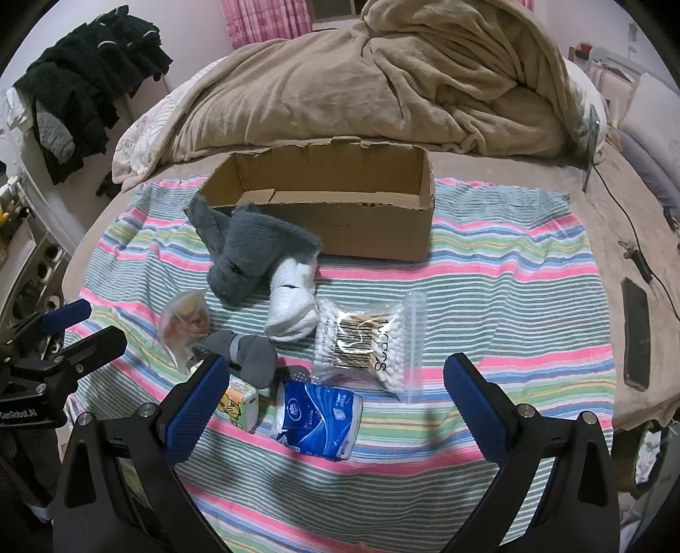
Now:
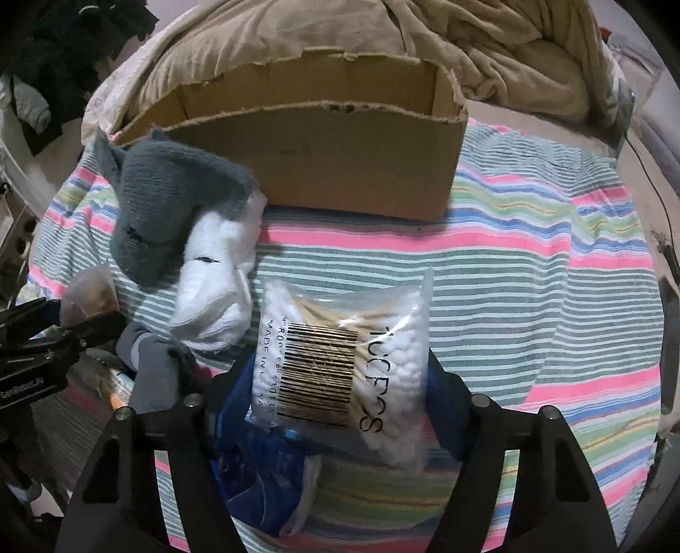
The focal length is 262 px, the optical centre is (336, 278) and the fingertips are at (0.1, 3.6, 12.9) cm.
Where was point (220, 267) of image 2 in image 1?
[300, 290]
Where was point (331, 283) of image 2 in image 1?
[361, 299]
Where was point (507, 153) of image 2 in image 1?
[478, 203]
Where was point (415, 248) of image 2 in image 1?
[410, 277]
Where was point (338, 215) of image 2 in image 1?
[362, 259]
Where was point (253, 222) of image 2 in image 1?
[314, 265]
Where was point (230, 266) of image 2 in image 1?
[305, 290]
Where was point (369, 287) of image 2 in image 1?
[383, 301]
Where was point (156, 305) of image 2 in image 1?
[241, 318]
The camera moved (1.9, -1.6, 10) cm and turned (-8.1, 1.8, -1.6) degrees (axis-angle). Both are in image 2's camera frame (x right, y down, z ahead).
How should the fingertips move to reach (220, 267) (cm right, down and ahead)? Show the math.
In image 1: (300, 290)
Lens distortion: too large to triangulate
Estimated depth ≈ 11.5 cm
Right of the camera ≈ -5.4 cm
Down from the camera ≈ -0.5 cm
Offset = (right, down, depth) − fingertips = (-5.4, -0.5, 11.5) − (0.1, 3.6, 12.9) = (-5.5, -4.1, -1.4) cm
Would closing now pinch that exact spot? no
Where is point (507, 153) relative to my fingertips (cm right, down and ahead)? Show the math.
In image 1: (478, 203)
Lens distortion: too large to triangulate
Estimated depth ≈ 18.6 cm
Right of the camera ≈ 16.1 cm
Down from the camera ≈ -11.7 cm
Offset = (right, down, depth) − fingertips = (16.1, -11.7, 18.6) − (0.1, 3.6, 12.9) = (16.0, -15.3, 5.7) cm
Would closing now pinch that exact spot? no
